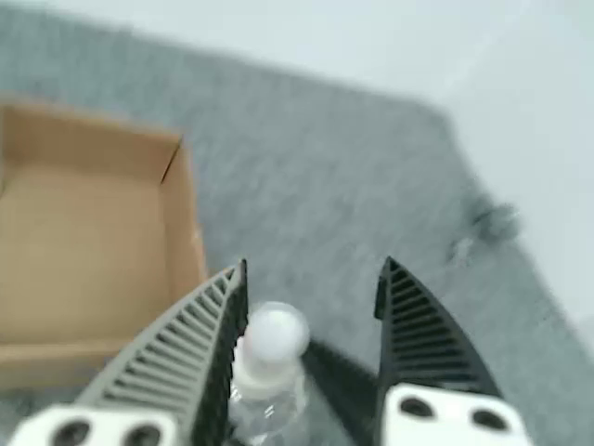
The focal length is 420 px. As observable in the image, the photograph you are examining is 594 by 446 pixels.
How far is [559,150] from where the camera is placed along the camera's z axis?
59.7 centimetres

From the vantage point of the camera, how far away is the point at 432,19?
577 millimetres

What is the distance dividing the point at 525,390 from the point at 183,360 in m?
0.469

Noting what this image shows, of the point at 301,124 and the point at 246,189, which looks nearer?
the point at 246,189

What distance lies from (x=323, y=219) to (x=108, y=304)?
0.736 ft

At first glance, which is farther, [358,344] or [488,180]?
[488,180]

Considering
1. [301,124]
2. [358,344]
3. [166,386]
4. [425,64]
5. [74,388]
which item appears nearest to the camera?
[166,386]

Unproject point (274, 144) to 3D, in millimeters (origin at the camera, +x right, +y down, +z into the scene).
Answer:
(-24, -87, 452)

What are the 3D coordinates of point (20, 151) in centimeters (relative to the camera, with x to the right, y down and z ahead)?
(-18.2, -4.9, 27.8)

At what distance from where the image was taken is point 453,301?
46.8cm

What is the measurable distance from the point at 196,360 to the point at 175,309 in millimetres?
19

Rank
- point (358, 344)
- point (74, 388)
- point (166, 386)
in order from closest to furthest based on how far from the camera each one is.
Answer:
point (166, 386)
point (74, 388)
point (358, 344)

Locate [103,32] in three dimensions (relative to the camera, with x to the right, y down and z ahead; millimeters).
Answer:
(-185, -186, 405)

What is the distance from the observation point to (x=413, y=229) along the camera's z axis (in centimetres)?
50.5

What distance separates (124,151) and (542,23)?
618 mm

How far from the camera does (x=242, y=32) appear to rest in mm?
481

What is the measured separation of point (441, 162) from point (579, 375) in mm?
337

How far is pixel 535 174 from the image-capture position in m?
0.625

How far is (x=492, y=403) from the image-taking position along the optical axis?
0.250ft

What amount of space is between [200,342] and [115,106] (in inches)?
12.80

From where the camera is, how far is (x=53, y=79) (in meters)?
0.343

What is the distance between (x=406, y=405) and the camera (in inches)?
3.03

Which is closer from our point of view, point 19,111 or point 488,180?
point 19,111
